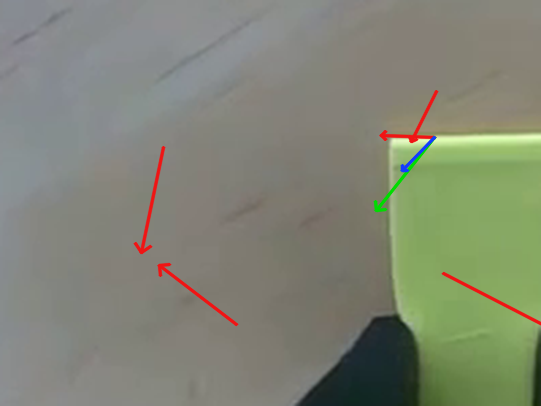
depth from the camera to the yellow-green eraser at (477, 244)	0.096 meters
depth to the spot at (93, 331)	0.110 meters
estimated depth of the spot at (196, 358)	0.109 meters
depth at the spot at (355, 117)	0.097 meters
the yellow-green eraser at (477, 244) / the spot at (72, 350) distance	0.051 meters
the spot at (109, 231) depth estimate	0.107 meters
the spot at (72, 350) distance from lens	0.112 meters
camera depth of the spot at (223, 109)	0.100 meters
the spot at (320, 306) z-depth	0.104 meters
